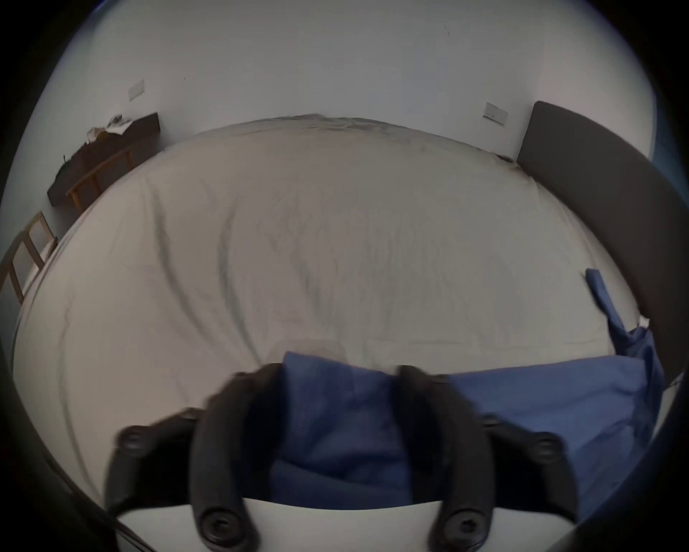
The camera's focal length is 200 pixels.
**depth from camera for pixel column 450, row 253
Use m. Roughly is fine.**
About 0.18 meters.

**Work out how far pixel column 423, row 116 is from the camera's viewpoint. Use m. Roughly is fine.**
About 0.81 meters.

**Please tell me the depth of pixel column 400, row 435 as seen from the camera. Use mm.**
About 85 millimeters.

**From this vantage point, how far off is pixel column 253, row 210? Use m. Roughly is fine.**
About 0.21 meters.

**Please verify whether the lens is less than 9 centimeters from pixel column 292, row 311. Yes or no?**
No.

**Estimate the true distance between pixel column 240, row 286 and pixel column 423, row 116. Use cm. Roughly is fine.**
About 119 centimeters.

